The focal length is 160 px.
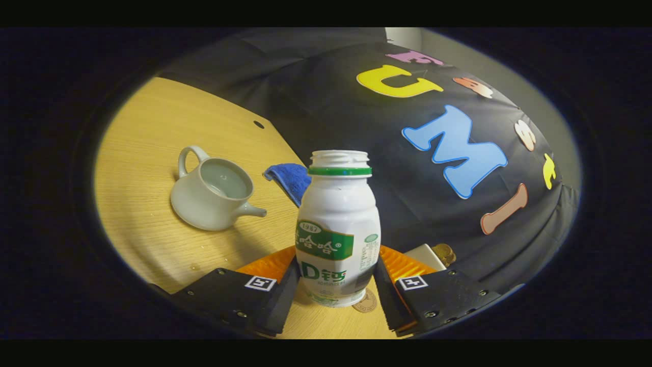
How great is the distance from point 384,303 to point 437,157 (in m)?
0.526

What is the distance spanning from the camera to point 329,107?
49.4 cm

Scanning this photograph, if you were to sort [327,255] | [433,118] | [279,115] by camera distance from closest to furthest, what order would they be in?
[327,255] < [433,118] < [279,115]

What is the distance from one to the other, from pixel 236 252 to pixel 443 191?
1.898 ft

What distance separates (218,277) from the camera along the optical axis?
2.41 inches

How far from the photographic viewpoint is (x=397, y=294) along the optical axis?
61 mm

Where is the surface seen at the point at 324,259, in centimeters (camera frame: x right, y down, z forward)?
(-0.1, 4.6, 9.1)

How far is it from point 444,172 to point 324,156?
20.21 inches

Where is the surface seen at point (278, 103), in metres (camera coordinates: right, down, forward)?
(-0.211, -0.459, 0.529)

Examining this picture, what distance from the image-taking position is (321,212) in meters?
0.088

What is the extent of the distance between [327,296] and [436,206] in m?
0.489

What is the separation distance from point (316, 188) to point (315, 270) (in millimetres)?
66

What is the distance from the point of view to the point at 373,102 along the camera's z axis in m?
0.440

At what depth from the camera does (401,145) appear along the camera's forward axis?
1.433ft

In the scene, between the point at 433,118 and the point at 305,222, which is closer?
the point at 305,222

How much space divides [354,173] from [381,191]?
417 millimetres

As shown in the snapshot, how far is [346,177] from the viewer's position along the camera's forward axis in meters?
0.087

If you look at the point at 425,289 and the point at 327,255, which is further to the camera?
the point at 327,255

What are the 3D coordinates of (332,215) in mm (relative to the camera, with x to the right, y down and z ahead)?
(4, 12, 87)

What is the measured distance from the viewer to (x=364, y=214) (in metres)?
0.090

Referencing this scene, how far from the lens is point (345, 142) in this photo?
0.489 m

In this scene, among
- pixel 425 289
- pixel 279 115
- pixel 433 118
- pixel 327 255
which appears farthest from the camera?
pixel 279 115

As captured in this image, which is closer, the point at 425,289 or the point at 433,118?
the point at 425,289
